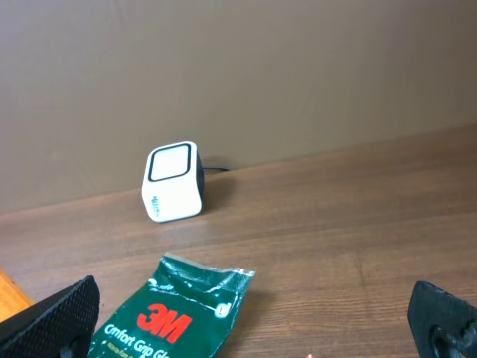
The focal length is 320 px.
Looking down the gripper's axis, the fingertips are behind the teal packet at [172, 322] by 6.1in.
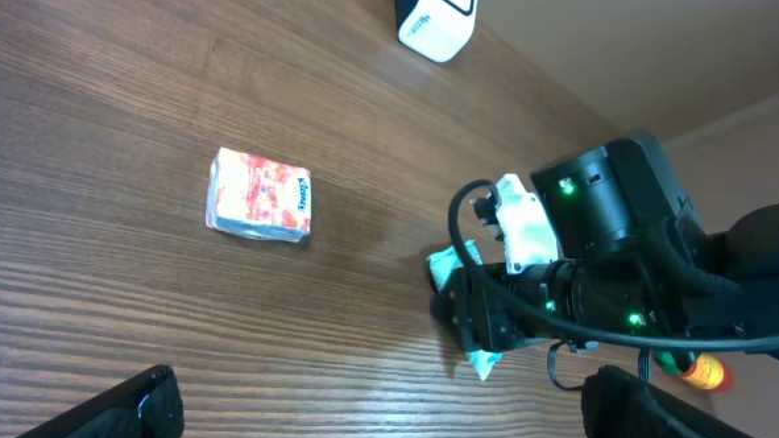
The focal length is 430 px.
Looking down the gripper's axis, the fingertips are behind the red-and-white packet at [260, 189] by 8.6in.
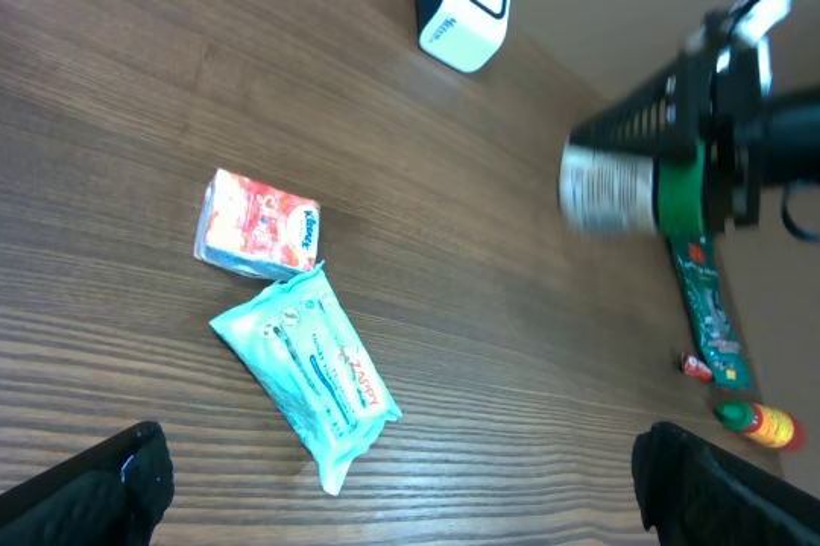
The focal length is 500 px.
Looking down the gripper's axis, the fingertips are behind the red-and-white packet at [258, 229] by 8.4in.
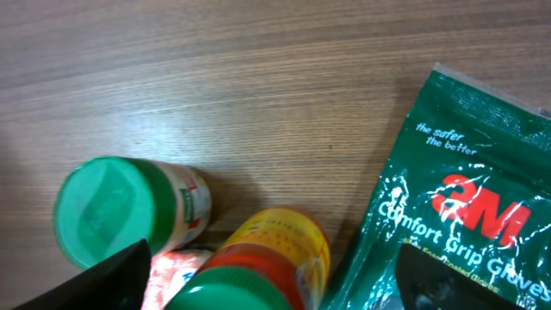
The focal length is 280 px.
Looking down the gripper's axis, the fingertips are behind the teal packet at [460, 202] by 3.4in.
